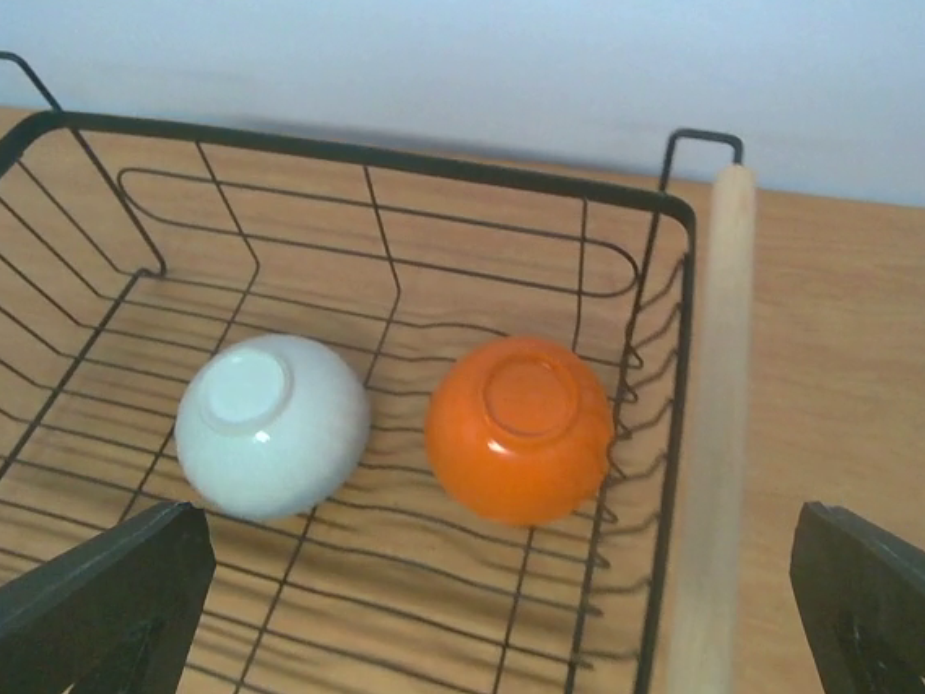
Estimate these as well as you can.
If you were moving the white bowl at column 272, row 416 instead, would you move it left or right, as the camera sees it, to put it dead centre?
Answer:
right
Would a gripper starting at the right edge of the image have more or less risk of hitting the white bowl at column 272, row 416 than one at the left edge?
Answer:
less
